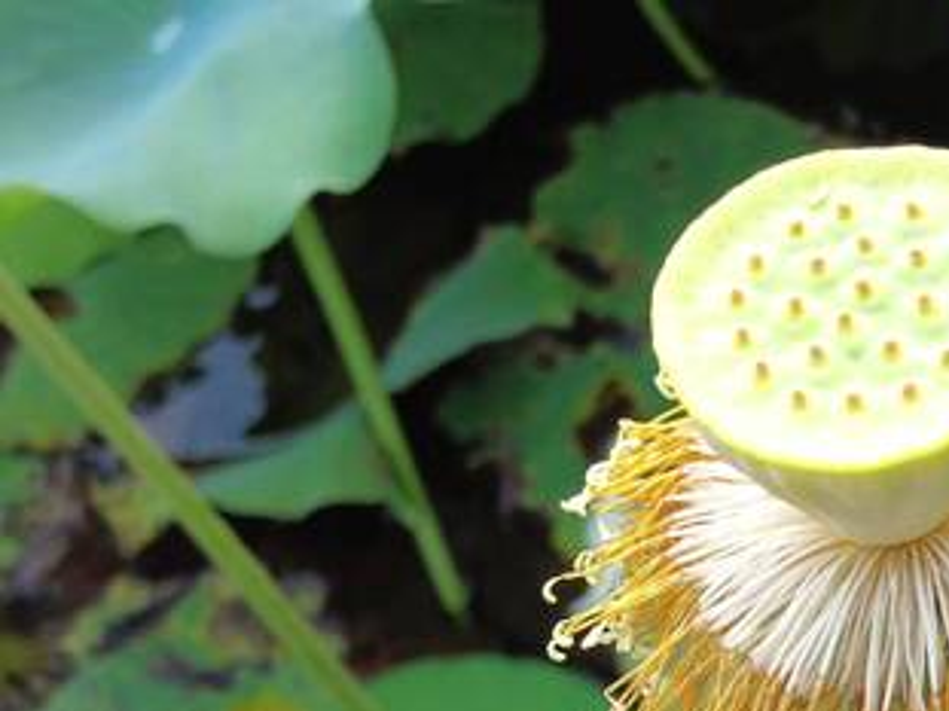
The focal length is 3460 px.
<question>dist the large green leaf @ <654, 184> to pixel <602, 181> in centimeters?</question>
<answer>roughly 1.2 centimetres</answer>
<question>dist the green stalk @ <379, 410> to pixel <456, 575> in centimeters?</question>
<answer>roughly 4.6 centimetres</answer>
<question>dist pixel <544, 276> to pixel <74, 443> in centimeters?</question>
<answer>roughly 11.0 centimetres</answer>
<question>I'd like the distance from the camera to pixel <544, 276>. Give it in centimeters.</question>
<answer>roughly 71.3 centimetres</answer>
<question>Where along the depth axis is the green stalk @ <379, 410>, counting from the camera in centimeters?</question>
<answer>roughly 68.9 centimetres</answer>
<question>what is distance of pixel <74, 443> to the camera
Give it in centimeters.</question>
<answer>roughly 73.7 centimetres</answer>
